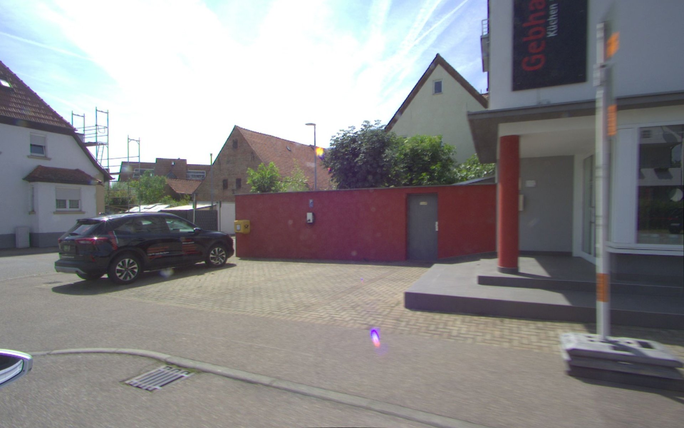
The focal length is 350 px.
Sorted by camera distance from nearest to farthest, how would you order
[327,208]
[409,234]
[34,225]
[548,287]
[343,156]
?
[548,287] → [409,234] → [327,208] → [343,156] → [34,225]

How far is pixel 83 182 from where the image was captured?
65.2 feet

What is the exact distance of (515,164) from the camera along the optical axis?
5.93 m

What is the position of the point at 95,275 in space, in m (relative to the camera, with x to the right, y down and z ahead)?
(-6.48, 1.40, 9.18)

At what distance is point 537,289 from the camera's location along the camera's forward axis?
5532 mm

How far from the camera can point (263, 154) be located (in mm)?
34913

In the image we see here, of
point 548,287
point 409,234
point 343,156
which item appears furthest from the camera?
point 343,156

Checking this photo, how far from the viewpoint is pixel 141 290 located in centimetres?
754

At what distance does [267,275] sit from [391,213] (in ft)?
13.2

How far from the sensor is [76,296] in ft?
23.0

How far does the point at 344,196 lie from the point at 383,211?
4.69ft

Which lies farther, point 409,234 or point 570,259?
point 409,234

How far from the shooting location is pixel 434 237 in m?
10.0

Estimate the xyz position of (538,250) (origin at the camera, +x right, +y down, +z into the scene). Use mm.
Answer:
(4710, 683, 8422)

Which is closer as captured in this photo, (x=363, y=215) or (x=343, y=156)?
(x=363, y=215)

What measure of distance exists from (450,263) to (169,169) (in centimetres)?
8133

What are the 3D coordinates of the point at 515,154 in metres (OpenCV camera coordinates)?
(2.93, -1.07, 5.92)

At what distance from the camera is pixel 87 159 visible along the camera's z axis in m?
20.9

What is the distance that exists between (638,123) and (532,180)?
3299 mm

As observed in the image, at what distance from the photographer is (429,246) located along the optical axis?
10.1 metres

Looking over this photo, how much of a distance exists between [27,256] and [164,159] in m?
72.7

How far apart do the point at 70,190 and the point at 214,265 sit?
14.6m
